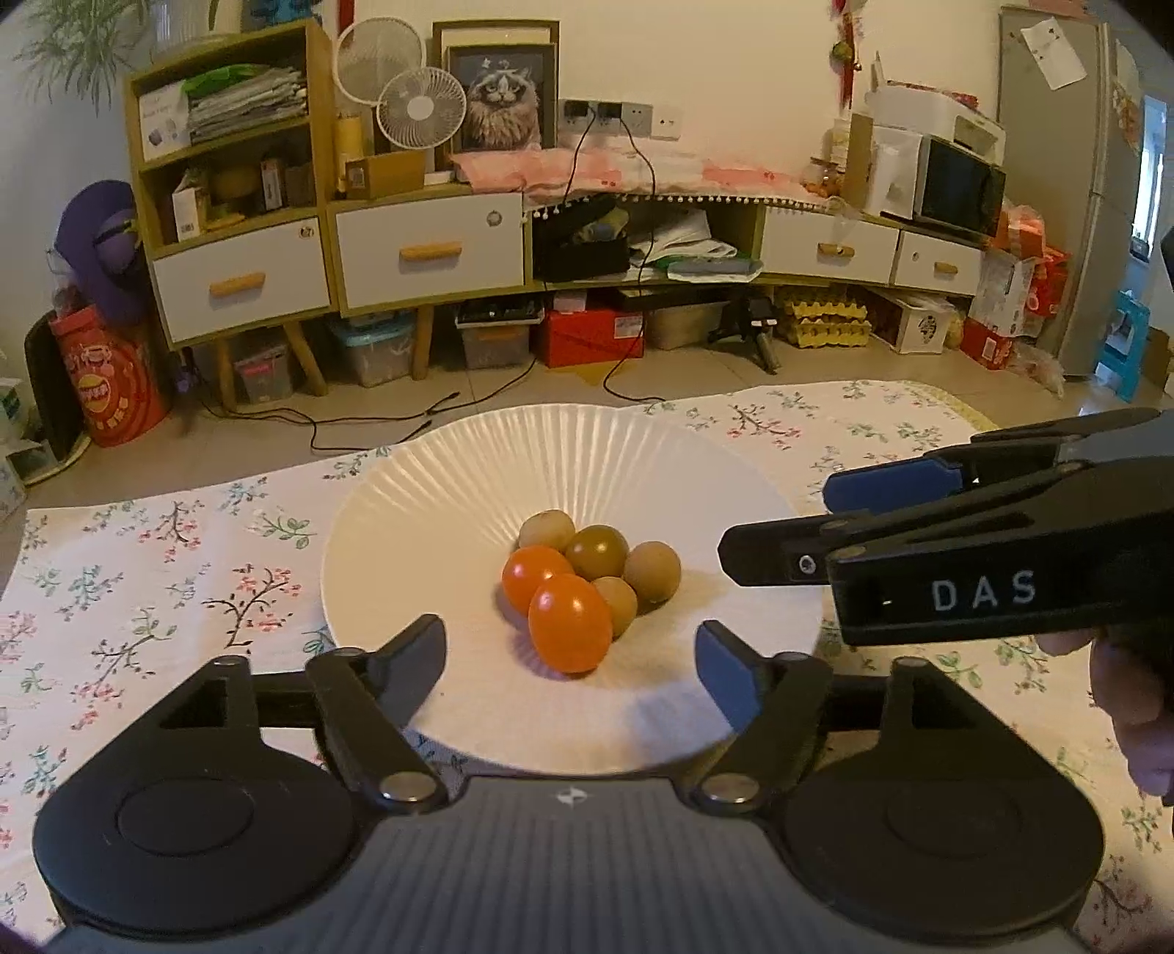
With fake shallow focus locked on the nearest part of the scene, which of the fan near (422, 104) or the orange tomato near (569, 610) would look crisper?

the orange tomato

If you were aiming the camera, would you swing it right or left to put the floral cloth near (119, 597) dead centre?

left

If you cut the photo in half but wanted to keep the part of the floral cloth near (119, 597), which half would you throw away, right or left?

right

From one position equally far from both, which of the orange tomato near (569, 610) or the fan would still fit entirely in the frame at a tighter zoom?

the orange tomato

